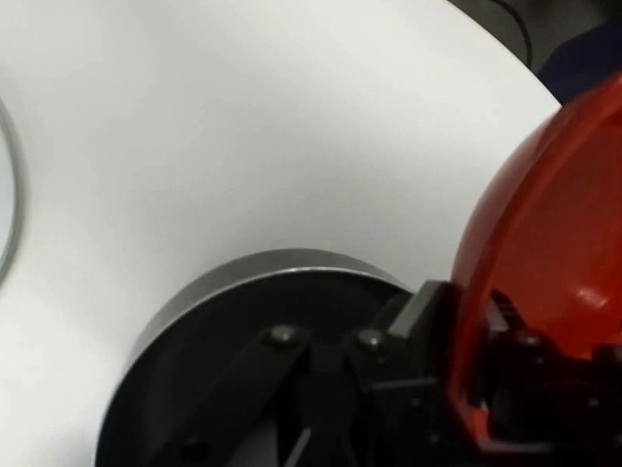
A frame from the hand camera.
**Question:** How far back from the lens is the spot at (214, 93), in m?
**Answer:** About 0.402 meters.

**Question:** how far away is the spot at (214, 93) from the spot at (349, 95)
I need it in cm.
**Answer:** About 9.5 centimeters.

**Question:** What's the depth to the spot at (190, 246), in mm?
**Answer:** About 414 millimeters.

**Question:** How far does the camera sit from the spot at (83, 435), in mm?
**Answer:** About 421 millimeters.

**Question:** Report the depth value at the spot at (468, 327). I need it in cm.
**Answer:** About 14.2 centimeters.

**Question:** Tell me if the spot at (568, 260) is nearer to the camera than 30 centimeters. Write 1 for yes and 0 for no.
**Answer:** 1

